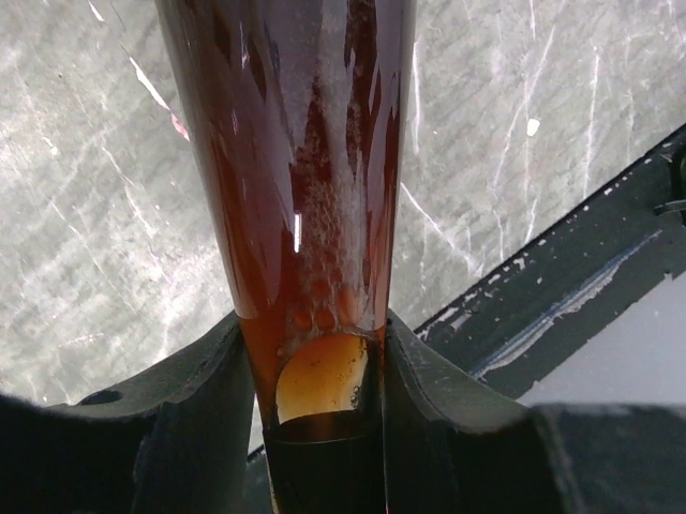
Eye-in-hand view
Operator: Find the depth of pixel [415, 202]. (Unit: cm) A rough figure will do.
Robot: 27 cm
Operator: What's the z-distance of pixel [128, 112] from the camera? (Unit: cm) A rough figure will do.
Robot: 20 cm
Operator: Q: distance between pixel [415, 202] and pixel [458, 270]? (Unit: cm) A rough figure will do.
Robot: 6 cm
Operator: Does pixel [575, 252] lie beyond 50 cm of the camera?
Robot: no
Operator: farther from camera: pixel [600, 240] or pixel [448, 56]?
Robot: pixel [600, 240]
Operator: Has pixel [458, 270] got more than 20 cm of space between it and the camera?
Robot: yes
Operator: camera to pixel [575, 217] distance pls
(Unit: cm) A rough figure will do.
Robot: 32 cm
